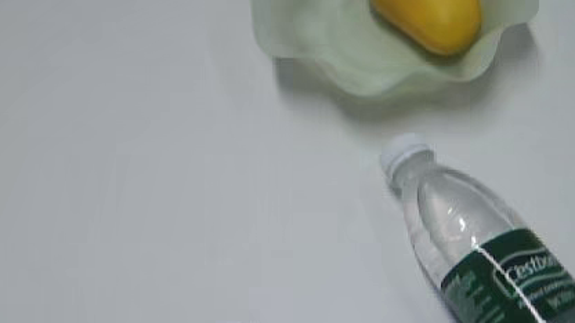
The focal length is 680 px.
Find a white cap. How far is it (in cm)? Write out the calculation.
Pixel: (404, 145)
Edges: (382, 169), (422, 138)
Span in the image = √((422 - 382)² + (169 - 138)²) = 51 px
Real span ≈ 3.2 cm
Distance from the camera = focal length · real span / span in the image = 680 · 3.2 / 51 = 42.7 cm
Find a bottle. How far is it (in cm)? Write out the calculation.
Pixel: (506, 286)
Edges: (444, 296), (529, 229)
Span in the image = √((529 - 444)² + (296 - 229)²) = 108 px
Real span ≈ 5.8 cm
Distance from the camera = focal length · real span / span in the image = 680 · 5.8 / 108 = 36.5 cm
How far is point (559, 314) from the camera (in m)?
0.337
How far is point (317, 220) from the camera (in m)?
0.427
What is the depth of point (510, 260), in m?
0.352
